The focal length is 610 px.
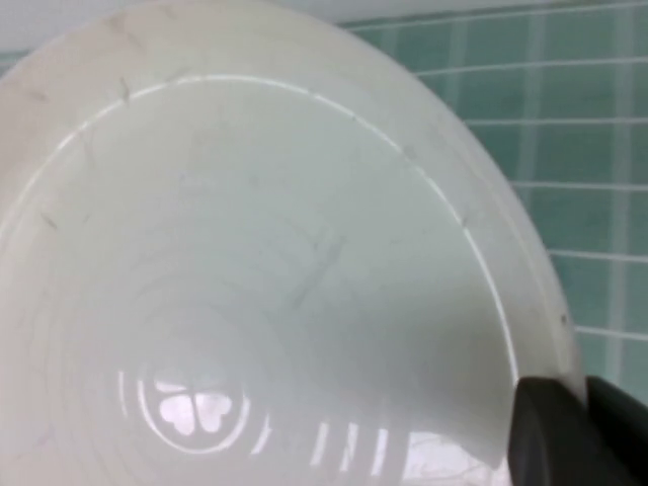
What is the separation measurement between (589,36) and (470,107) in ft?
0.278

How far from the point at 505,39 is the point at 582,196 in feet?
0.427

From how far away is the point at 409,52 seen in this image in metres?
0.444

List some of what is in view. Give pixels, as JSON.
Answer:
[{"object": "white plate", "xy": [254, 294]}]

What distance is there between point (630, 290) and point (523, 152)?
0.106m

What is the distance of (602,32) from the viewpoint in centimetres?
39.2

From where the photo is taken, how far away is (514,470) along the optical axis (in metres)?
0.114

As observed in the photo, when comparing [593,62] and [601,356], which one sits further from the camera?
[593,62]

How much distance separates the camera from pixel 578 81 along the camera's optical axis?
1.265ft

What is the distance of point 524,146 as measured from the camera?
1.252ft

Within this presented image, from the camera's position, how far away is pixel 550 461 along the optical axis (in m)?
0.087

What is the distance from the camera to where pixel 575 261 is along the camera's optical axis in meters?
0.341

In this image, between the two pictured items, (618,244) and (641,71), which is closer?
(618,244)

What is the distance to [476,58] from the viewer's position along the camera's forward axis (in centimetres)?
42.0

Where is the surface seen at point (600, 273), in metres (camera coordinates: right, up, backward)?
(0.154, -0.013, -0.333)

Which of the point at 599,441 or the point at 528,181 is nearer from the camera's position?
the point at 599,441

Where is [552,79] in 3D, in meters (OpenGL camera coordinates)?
(0.150, 0.109, -0.393)
